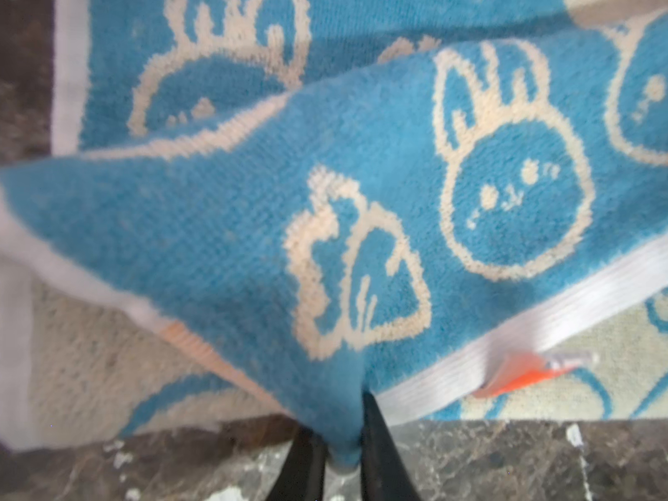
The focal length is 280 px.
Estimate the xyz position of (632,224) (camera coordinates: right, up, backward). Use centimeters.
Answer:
(9.8, 0.8, -9.0)

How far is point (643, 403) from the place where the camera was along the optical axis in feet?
0.36

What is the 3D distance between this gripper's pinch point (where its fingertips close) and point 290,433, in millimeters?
19

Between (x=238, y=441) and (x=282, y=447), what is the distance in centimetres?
1.5

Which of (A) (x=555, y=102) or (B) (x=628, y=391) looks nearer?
(A) (x=555, y=102)

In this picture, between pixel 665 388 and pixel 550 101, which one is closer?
pixel 550 101

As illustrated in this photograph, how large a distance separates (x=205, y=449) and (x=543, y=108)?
0.483 ft

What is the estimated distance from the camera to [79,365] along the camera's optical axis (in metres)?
0.08

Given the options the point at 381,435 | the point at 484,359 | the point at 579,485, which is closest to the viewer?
the point at 381,435

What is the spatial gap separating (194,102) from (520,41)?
0.314 feet

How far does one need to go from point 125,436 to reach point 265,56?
0.377 ft

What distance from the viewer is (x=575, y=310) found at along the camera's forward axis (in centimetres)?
9.2

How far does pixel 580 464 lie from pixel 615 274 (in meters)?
0.09

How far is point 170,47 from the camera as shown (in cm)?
7.7

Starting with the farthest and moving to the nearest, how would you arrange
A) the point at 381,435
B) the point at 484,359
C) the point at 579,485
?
the point at 579,485, the point at 484,359, the point at 381,435

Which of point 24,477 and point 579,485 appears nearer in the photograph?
point 24,477

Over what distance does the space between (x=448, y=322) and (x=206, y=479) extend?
9.4cm

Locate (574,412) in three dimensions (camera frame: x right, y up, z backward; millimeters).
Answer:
(93, -59, -107)

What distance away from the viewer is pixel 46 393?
82 mm

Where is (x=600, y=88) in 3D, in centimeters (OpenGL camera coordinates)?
(8.3, 4.7, -8.5)

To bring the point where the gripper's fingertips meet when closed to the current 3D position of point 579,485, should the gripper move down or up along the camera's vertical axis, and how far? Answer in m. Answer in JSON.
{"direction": "down", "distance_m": 0.048}

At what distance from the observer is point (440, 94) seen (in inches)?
3.10

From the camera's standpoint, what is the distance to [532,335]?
92mm

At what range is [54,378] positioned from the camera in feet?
0.27

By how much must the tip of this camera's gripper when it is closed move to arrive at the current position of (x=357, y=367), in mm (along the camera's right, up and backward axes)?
(6, 18, 10)

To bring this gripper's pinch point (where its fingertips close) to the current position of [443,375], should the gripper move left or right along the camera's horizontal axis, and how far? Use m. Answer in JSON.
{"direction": "right", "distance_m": 0.035}

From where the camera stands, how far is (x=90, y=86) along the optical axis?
0.248ft
